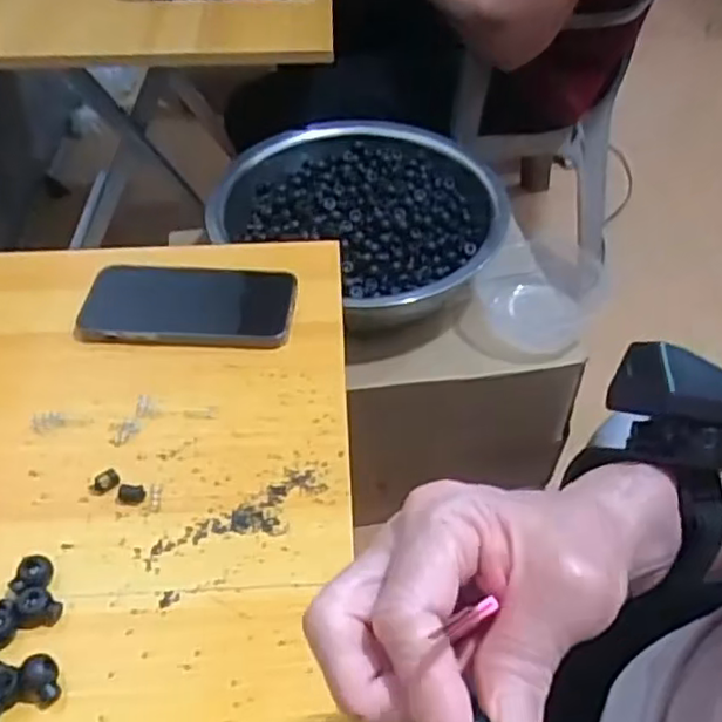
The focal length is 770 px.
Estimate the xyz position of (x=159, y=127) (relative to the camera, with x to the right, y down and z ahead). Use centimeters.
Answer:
(-42.2, -49.0, 160.5)

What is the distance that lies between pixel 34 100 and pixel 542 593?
1.659 meters

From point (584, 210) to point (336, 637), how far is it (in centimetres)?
115.6

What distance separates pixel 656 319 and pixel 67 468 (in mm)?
1307

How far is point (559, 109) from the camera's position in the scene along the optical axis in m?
1.085

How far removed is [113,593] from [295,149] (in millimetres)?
679

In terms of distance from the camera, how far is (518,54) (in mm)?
884

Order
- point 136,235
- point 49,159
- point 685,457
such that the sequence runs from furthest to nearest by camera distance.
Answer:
1. point 49,159
2. point 136,235
3. point 685,457

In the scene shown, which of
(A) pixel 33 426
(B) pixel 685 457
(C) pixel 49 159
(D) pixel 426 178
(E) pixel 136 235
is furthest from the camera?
(C) pixel 49 159

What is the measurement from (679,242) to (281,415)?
1275 millimetres

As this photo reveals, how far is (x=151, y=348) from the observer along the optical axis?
528mm

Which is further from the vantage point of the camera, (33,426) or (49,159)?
(49,159)

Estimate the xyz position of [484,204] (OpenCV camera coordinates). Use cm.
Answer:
(14.9, -18.9, 92.3)

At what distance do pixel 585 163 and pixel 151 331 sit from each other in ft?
2.896

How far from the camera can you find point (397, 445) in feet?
2.856

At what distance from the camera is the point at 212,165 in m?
1.657

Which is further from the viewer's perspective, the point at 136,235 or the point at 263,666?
the point at 136,235

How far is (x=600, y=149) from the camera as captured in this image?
1188mm

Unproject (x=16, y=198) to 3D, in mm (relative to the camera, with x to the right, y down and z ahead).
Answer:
(-648, -306, 1441)

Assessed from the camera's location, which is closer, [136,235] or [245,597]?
[245,597]

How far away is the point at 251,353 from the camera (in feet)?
1.721

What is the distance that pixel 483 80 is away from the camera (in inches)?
39.50

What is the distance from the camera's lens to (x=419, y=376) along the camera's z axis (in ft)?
2.626
